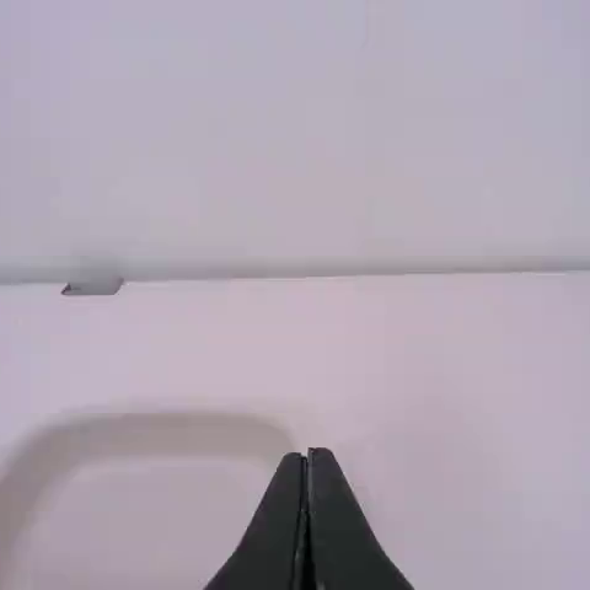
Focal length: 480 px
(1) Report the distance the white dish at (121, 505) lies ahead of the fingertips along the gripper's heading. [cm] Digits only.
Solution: 14.5
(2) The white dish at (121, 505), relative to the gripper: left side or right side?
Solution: left
